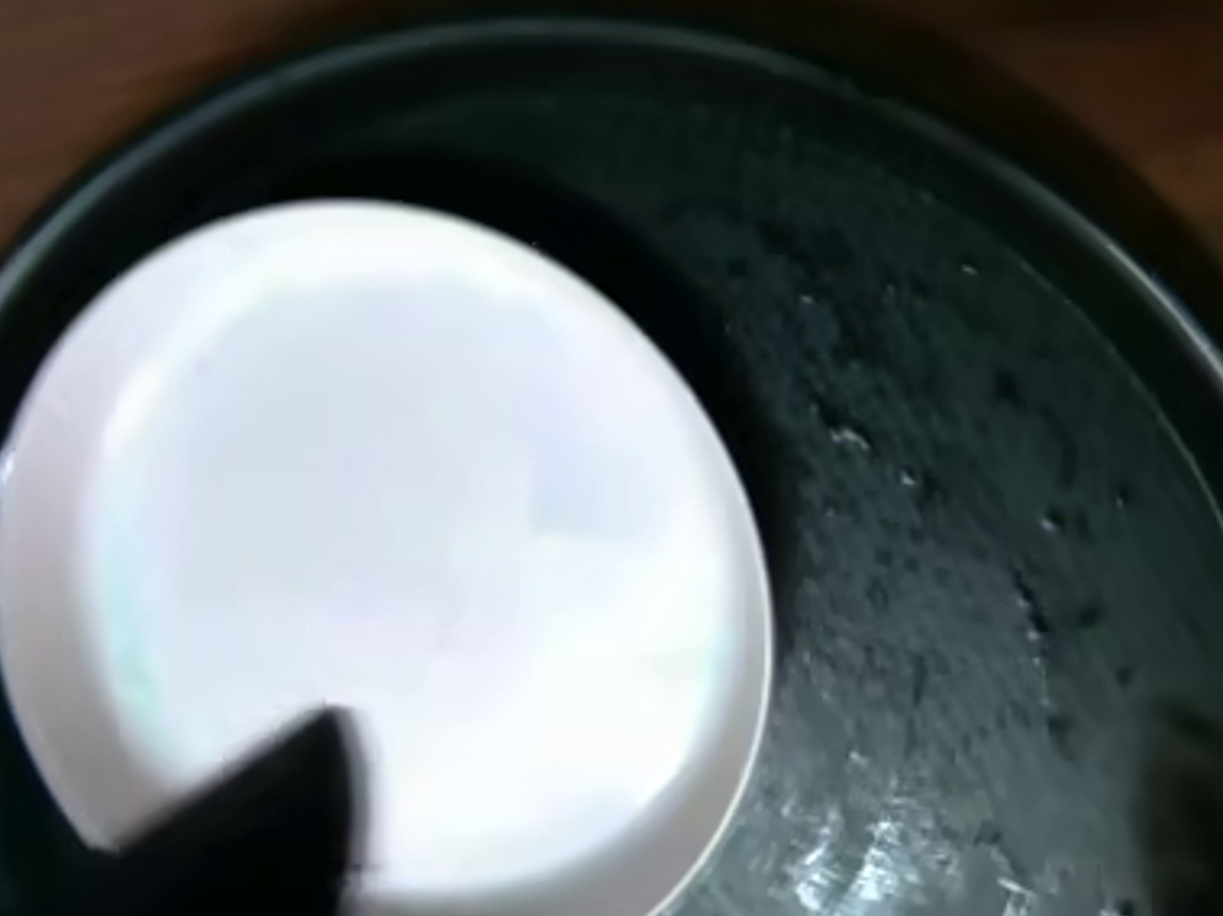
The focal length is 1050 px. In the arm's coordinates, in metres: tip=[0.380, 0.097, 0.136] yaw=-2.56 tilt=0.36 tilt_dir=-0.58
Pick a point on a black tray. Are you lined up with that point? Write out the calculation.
Black tray: at (1056, 556)
Going straight down, the gripper lands at: (826, 505)
Offset right in the picture ≈ 0.050 m
Offset up in the picture ≈ -0.009 m
Picture right, in the arm's axes = (cos(yaw), sin(yaw)) = (cos(-2.56), sin(-2.56)) = (-0.836, -0.549)
Picture up, in the arm's axes = (-sin(yaw), cos(yaw)) = (0.549, -0.836)
Move = offset right × picture right + offset up × picture up = 0.050 × (-0.836, -0.549) + (-0.009) × (0.549, -0.836) = (-0.047, -0.020) m
New position = tip + move = (0.380, 0.097) + (-0.047, -0.020) = (0.333, 0.077) m
Length of the move = √((-0.047)² + (-0.020)²) = 0.051 m
Lined up (within 0.02 m)? 0.051 ≥ 0.02, so no
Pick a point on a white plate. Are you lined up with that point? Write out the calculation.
White plate: at (369, 498)
Going straight down, the gripper lands at: (826, 505)
Offset right in the picture ≈ -0.109 m
Offset up in the picture ≈ -0.002 m
Picture right, in the arm's axes = (cos(yaw), sin(yaw)) = (cos(-2.56), sin(-2.56)) = (-0.836, -0.549)
Picture up, in the arm's axes = (-sin(yaw), cos(yaw)) = (0.549, -0.836)
Move = offset right × picture right + offset up × picture up = -0.109 × (-0.836, -0.549) + (-0.002) × (0.549, -0.836) = (0.090, 0.062) m
New position = tip + move = (0.380, 0.097) + (0.090, 0.062) = (0.470, 0.159) m
Length of the move = √(0.090² + 0.062²) = 0.109 m
Lined up (within 0.02 m)? 0.109 ≥ 0.02, so no
